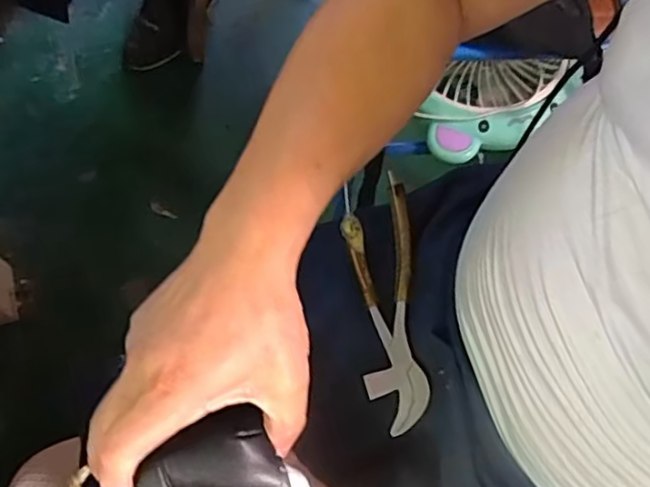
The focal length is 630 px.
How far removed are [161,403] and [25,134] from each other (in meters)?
1.038

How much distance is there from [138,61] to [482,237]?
100.6 centimetres

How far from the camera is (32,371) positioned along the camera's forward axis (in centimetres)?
102.2

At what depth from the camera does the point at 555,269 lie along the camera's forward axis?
0.335 m

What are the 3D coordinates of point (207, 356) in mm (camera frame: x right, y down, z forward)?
(-56, 54, 301)

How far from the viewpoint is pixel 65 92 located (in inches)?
48.31

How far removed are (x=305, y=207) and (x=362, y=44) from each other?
0.318ft

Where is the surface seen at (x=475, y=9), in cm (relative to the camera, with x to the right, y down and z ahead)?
(8.6, -13.4, 36.4)

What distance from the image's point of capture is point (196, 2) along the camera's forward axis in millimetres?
1177

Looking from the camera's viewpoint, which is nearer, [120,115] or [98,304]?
[98,304]

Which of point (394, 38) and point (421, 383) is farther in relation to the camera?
point (421, 383)

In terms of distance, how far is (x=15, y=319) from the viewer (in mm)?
1014

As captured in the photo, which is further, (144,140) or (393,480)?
(144,140)

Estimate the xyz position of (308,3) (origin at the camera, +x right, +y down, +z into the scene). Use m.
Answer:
(-0.033, -0.479, 1.263)

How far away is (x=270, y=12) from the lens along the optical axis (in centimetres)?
125.1

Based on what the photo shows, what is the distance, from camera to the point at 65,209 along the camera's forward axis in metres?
1.121

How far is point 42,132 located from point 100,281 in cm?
32.2

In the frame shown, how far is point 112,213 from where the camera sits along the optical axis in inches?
44.68

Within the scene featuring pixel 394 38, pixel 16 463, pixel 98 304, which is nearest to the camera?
pixel 394 38

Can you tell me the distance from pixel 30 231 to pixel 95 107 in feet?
0.914

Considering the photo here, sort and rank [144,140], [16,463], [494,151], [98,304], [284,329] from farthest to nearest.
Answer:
[144,140] > [98,304] > [16,463] > [494,151] > [284,329]

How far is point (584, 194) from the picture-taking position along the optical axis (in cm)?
33.2

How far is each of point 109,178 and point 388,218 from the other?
799mm
